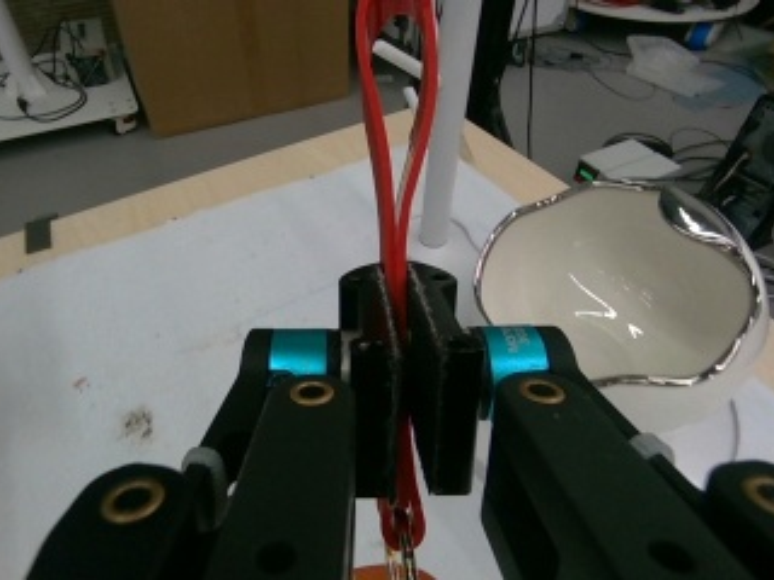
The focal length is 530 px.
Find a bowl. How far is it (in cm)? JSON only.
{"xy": [625, 327], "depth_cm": 29.9}
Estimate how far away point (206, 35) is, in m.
1.66
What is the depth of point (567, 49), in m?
2.22
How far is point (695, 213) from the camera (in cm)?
23.9
